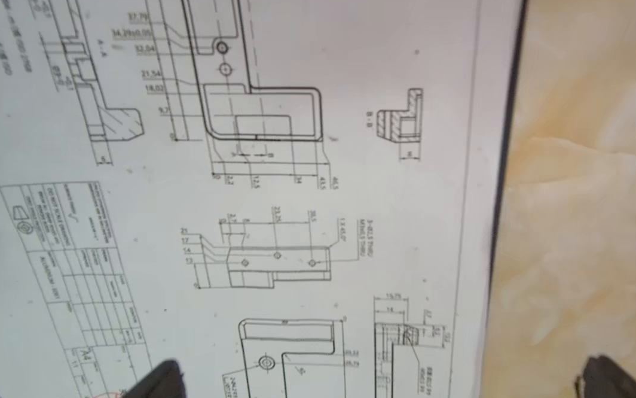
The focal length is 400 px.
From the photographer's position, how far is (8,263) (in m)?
0.182

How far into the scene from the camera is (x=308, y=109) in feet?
0.462

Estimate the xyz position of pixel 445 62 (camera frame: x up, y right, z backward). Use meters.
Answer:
(0.044, 0.044, -0.129)

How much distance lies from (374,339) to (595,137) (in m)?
0.121

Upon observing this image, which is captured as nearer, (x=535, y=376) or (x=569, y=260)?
(x=569, y=260)

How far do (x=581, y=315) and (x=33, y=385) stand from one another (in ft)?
0.818

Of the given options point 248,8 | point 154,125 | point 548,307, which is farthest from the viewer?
point 548,307

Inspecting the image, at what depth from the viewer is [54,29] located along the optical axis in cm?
13.8

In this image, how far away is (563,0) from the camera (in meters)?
0.115

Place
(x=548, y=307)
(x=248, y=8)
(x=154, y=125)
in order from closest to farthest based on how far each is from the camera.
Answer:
1. (x=248, y=8)
2. (x=154, y=125)
3. (x=548, y=307)

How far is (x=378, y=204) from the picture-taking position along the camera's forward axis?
15.5cm

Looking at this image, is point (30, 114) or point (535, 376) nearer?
point (30, 114)

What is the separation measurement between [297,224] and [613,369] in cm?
11.0

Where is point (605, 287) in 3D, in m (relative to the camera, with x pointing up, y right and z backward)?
(-0.037, 0.126, -0.162)

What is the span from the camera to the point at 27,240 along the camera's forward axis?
17.6cm

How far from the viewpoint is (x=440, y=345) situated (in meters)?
0.183

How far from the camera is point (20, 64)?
0.474 feet

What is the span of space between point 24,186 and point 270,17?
109 millimetres

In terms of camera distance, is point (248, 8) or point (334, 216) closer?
point (248, 8)

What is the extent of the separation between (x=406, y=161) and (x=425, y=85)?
0.028 metres

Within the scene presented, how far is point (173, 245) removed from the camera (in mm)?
172

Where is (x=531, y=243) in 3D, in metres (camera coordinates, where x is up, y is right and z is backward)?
(-0.018, 0.088, -0.156)
